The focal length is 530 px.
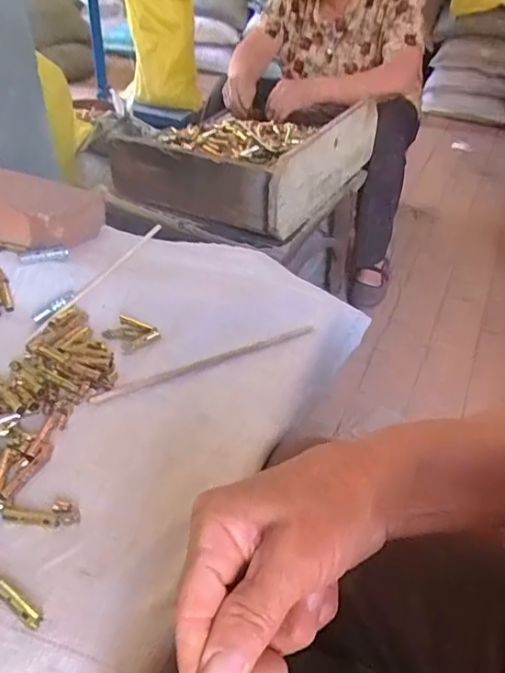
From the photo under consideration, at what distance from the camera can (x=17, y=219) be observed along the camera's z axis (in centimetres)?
60.7

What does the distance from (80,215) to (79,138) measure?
0.94 meters

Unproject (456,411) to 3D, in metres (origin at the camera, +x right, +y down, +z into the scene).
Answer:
(0.487, 0.179, 1.276)

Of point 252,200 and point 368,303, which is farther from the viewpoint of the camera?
point 368,303

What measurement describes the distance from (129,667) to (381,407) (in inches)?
38.34

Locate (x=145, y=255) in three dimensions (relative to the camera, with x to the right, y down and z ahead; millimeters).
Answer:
(-124, -94, 619)

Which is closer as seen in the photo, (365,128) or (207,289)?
(207,289)

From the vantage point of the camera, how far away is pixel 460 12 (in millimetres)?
2323

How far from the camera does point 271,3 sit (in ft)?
4.60

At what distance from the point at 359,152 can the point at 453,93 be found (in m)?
1.69

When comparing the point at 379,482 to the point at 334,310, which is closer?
the point at 379,482

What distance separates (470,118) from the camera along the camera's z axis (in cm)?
248.6

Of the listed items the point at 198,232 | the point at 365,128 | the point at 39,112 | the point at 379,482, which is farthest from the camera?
the point at 365,128

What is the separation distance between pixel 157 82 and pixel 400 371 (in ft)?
4.76

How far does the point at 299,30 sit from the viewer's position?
4.496 ft

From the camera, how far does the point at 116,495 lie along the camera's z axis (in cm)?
38.7

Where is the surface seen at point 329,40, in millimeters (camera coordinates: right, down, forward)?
(190, -735, 1327)

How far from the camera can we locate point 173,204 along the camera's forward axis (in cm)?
100.1

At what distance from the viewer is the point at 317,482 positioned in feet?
0.78

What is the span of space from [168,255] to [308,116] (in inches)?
31.17

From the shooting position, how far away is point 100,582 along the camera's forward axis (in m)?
0.34

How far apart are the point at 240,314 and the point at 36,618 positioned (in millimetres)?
308

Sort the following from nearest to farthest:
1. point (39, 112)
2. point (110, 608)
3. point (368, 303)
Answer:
point (110, 608) < point (39, 112) < point (368, 303)
